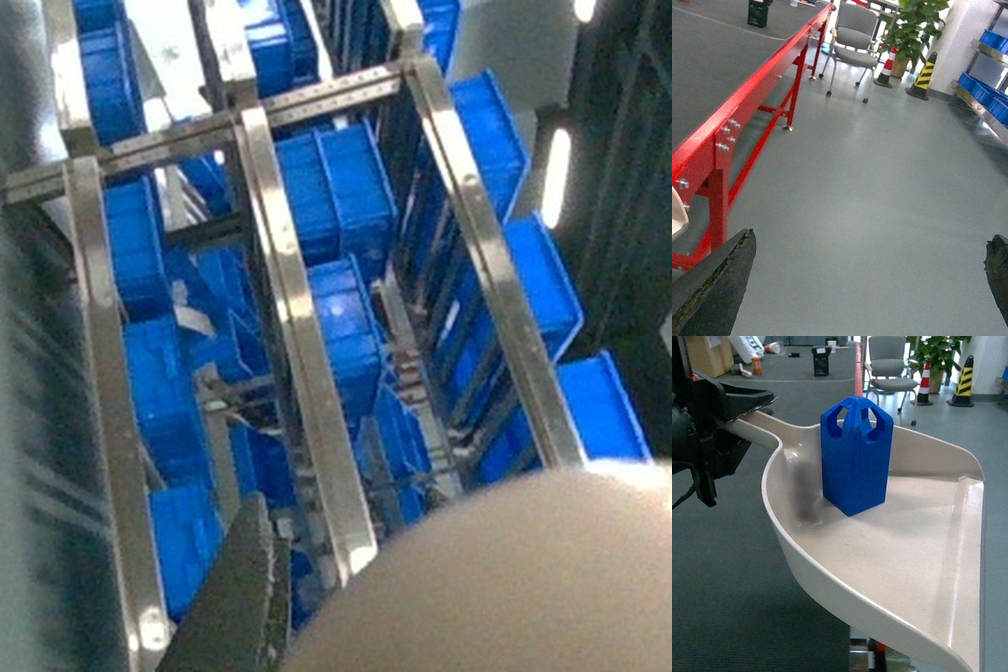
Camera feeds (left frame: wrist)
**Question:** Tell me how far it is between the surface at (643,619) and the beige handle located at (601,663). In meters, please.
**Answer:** 0.005m

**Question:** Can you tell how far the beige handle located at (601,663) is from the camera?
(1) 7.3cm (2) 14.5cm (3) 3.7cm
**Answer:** (1) 7.3cm

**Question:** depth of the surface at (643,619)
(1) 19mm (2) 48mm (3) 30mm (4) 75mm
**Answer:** (4) 75mm

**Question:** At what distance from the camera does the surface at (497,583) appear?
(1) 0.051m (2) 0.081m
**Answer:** (2) 0.081m

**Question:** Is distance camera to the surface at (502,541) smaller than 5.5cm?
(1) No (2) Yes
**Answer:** (1) No

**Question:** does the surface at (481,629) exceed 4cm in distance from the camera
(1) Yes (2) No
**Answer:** (1) Yes

